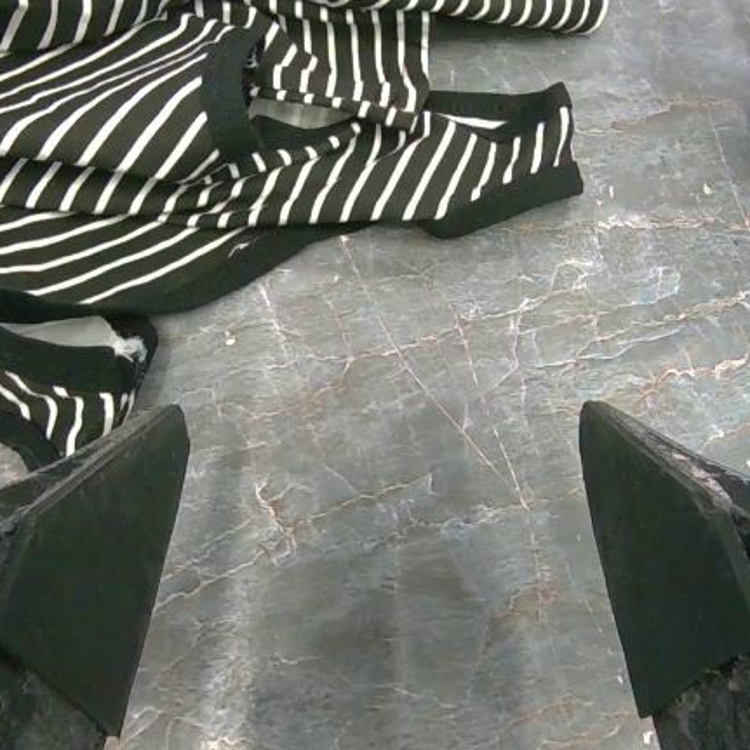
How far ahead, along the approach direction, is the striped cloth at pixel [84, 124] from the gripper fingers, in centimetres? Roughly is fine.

9cm.

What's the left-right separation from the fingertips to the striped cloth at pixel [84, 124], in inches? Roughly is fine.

Left 3in.

